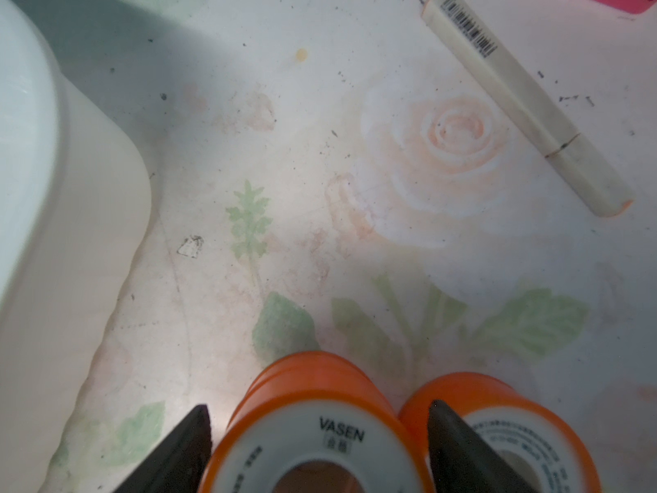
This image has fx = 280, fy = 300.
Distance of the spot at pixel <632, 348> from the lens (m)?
0.137 m, roughly.

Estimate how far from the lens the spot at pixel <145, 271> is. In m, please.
Maybe 0.131 m.

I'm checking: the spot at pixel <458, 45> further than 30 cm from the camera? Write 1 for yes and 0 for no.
0

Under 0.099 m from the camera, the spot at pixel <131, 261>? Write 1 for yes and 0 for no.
0

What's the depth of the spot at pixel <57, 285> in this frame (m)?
I'd say 0.085 m.

